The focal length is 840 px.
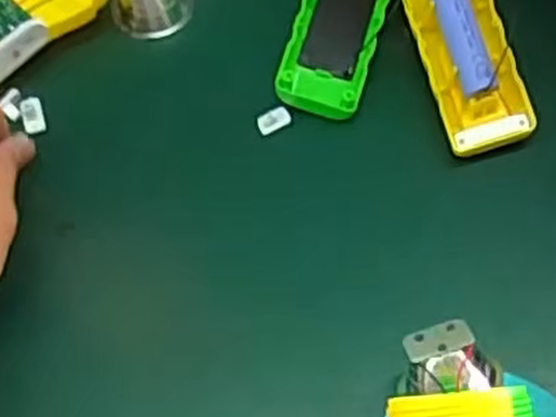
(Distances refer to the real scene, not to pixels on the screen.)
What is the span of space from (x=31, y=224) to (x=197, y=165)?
0.086 metres

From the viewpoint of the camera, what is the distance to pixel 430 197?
16.29 inches

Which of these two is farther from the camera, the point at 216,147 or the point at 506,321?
the point at 216,147

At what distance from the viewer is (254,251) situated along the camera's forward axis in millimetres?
418

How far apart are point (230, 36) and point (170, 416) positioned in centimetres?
21.2

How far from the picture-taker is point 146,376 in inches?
15.53

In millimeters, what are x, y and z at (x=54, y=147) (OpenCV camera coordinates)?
(-114, -30, 448)

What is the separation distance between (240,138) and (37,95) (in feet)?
0.363

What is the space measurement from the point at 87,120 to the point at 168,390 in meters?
0.154

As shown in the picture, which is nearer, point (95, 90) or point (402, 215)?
point (402, 215)

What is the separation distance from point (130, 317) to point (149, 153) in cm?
8.9

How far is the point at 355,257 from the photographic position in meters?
0.411

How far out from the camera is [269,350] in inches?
15.66

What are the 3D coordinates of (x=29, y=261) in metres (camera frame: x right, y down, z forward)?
(-0.120, 0.027, 0.418)

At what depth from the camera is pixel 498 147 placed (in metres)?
0.411

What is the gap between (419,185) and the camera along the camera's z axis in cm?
41.6

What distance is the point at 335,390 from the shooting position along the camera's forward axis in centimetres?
38.5

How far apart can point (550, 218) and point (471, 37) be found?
0.095m

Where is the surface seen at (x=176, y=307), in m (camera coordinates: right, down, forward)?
(-0.049, 0.048, 0.409)

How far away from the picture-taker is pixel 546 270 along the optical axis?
15.39 inches
